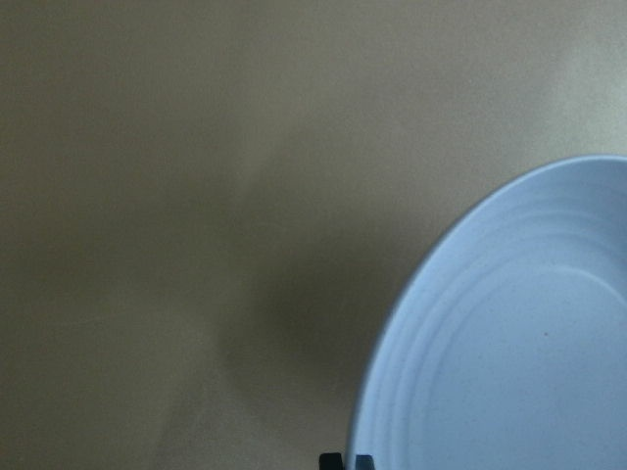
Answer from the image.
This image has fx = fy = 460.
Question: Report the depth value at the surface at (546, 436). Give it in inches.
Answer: About 7.3 in.

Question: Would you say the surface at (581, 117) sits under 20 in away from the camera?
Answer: yep

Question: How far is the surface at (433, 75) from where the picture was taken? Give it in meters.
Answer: Its depth is about 0.216 m.

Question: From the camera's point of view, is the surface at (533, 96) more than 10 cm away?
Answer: yep

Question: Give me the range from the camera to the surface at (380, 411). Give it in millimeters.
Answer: Somewhere near 158 mm.

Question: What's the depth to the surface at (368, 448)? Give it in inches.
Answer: 6.0 in or so.

